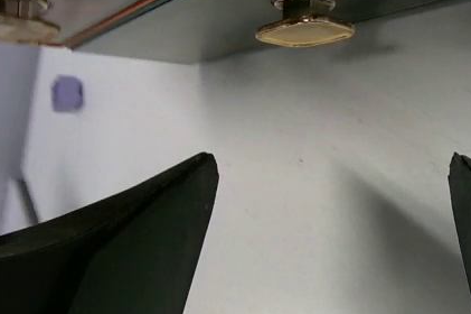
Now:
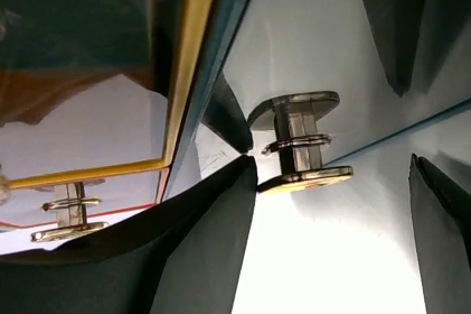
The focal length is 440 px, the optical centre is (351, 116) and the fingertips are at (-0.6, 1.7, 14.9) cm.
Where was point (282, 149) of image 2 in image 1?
[290, 1]
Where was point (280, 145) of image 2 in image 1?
out of view
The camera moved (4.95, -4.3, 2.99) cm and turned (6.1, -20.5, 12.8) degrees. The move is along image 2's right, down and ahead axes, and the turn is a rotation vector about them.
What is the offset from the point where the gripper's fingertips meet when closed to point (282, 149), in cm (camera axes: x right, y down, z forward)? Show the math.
Same point in image 1: (290, 1)
Lens distortion: small
Corrected for the turn = (290, 1) rotated by (-6.1, 20.5, -12.8) degrees = (429, 48)
Parallax in x = 429 - 282 = 147 px
Pixels from centre = 429 - 351 = 78 px
Depth = (focal length * move right - pixels from centre * move ahead) / parallax = (440 * 4.95 - 78 * 2.99) / 147 = (2178 - 233.22) / 147 = 1944.78 / 147 = 13.2 cm
Right of the camera = (x - centre x) * depth / focal length = (282 - 351) * 13.2 / 440 = -2.1 cm
Down from the camera = (y - centre y) * depth / focal length = (149 - 116) * 13.2 / 440 = 1.0 cm
From the fingertips = (right, down, depth) - fingertips = (-2.1, 1.0, 13.2) - (-0.6, 1.7, 14.9) = (-1.5, -0.7, -1.7) cm
If I closed now, would that point be between the fingertips? maybe
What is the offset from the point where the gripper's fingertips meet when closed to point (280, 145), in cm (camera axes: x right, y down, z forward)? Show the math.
Same point in image 1: out of view, so can't triangulate
Depth: about 14.1 cm
Right of the camera = (x - centre x) * depth / focal length = (280 - 351) * 14.1 / 440 = -2.3 cm
Down from the camera = (y - centre y) * depth / focal length = (145 - 116) * 14.1 / 440 = 0.9 cm
From the fingertips = (right, down, depth) - fingertips = (-2.3, 0.9, 14.1) - (-0.6, 1.7, 14.9) = (-1.7, -0.8, -0.8) cm
If I closed now, would that point be between the fingertips? maybe
